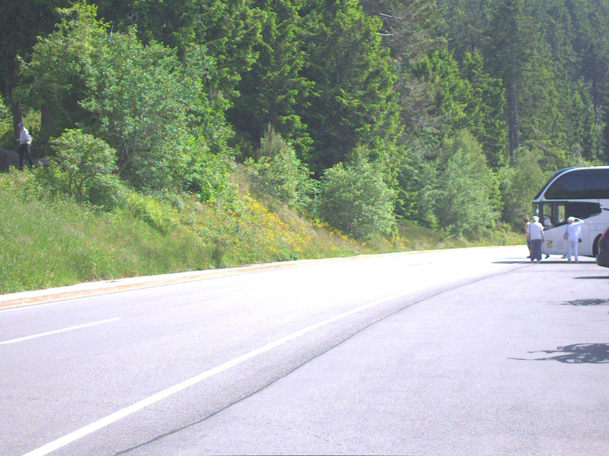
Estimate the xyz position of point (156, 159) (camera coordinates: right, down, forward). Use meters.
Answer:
(-5.29, -2.46, 46.69)

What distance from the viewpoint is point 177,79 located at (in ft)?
155

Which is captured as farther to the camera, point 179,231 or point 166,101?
point 166,101

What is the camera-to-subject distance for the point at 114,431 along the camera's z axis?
8.99 metres

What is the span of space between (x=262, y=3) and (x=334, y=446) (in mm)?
66621

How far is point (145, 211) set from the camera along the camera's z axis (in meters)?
42.3

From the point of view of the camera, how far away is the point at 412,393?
10575mm

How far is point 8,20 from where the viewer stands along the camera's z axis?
5944 cm

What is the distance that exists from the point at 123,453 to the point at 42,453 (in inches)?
20.0

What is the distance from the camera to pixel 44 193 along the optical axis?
3901 cm

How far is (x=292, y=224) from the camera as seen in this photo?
56247 mm

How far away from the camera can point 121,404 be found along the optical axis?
10.3m

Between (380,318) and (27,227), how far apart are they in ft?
57.7

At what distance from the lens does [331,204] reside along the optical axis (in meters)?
68.9

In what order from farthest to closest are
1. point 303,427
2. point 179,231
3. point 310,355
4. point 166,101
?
point 166,101 > point 179,231 > point 310,355 > point 303,427

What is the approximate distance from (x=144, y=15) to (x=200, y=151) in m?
7.57

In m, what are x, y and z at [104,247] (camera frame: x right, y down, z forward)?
(-5.46, 0.54, 35.59)

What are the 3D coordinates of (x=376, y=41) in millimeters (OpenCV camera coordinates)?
(4090, -10521, 73861)

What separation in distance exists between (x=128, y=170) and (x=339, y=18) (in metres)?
32.1

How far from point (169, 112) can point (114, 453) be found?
37650 millimetres

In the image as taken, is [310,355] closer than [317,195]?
Yes

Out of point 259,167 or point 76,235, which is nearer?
point 76,235

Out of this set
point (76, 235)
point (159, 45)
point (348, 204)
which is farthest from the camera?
point (348, 204)
